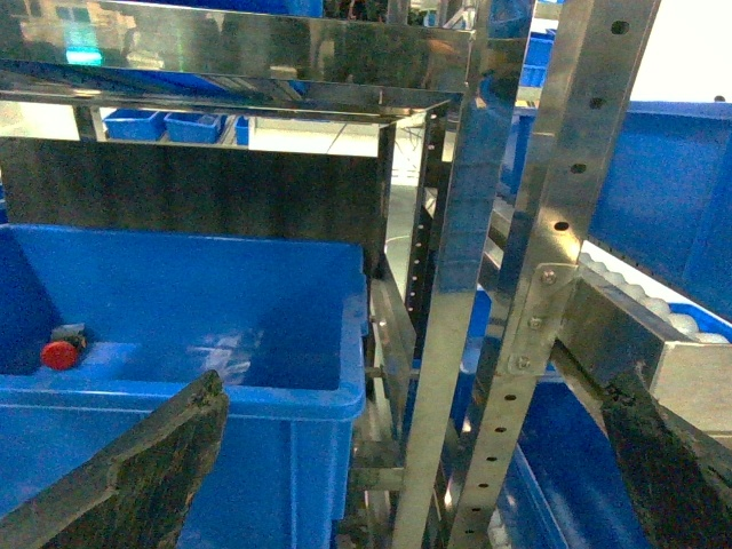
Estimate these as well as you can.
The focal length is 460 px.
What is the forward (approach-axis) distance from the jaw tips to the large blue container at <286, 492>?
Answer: 132 millimeters.
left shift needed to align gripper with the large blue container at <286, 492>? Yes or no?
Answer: Yes.
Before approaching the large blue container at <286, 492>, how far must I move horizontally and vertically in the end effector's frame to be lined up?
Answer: Left: 74 millimeters and down: 234 millimeters.
